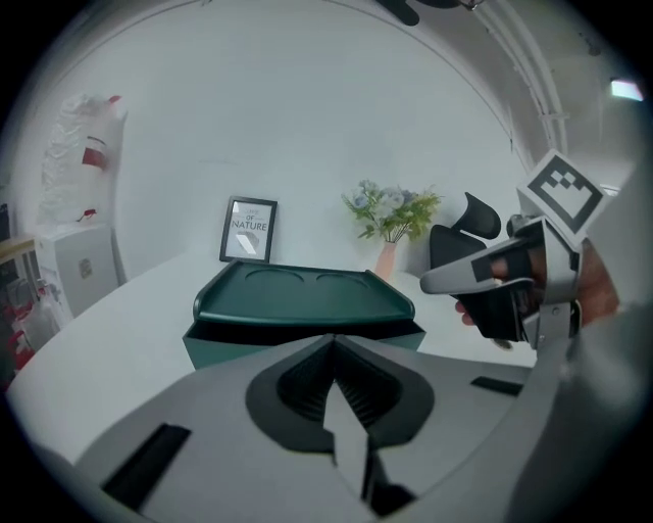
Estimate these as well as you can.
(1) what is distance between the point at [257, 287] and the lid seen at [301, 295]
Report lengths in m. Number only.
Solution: 0.055
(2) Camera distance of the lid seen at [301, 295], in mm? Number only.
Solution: 183
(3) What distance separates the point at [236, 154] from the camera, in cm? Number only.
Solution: 39.3
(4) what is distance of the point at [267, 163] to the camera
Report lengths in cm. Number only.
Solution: 42.9
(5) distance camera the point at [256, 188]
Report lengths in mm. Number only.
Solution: 442
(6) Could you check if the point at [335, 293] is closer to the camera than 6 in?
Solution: no
